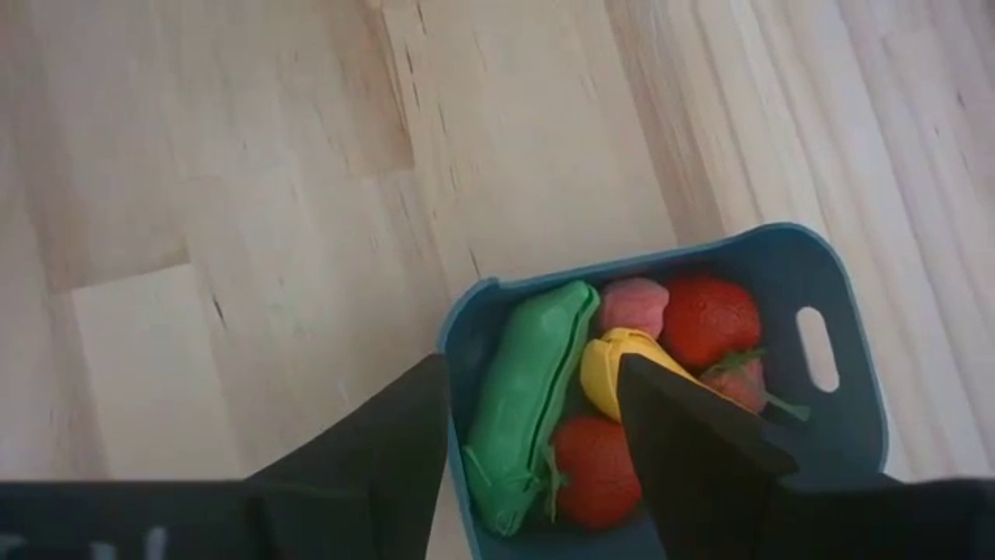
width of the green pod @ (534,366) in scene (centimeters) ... 3
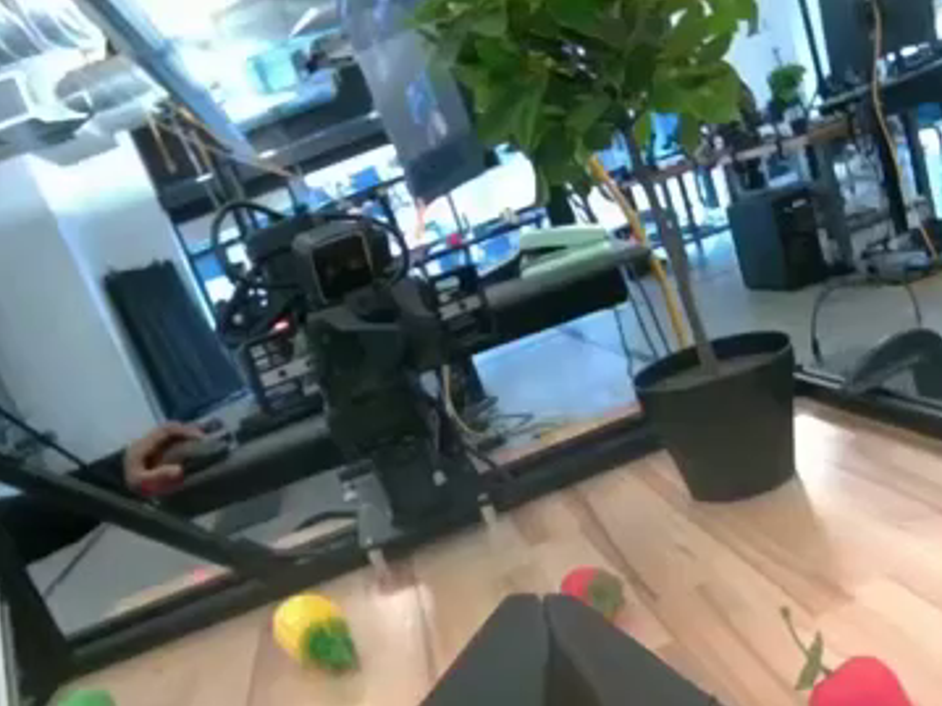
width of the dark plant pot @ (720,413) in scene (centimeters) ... 9
